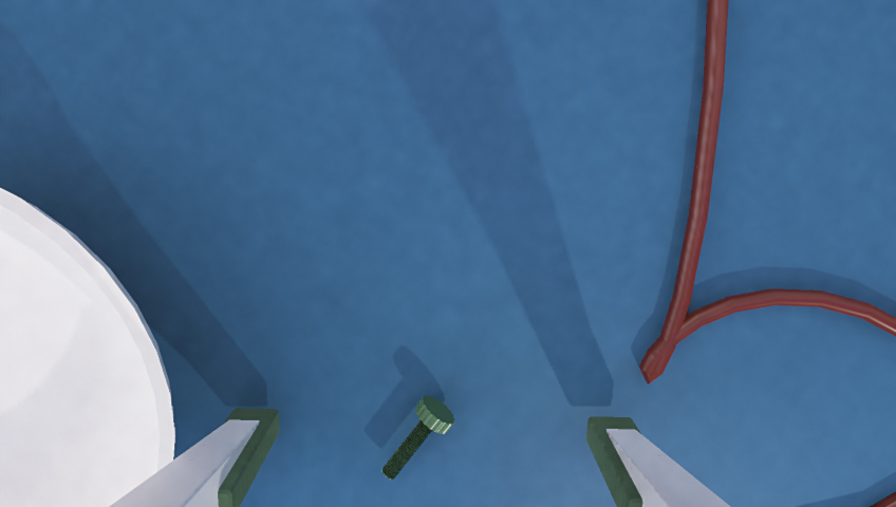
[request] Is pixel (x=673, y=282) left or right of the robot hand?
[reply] right
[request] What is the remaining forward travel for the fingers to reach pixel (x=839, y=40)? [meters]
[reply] 0.006
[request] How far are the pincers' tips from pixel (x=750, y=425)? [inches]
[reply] 3.2
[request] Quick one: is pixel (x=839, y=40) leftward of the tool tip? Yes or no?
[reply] No
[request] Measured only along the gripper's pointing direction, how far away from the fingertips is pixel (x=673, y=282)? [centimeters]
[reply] 0.5
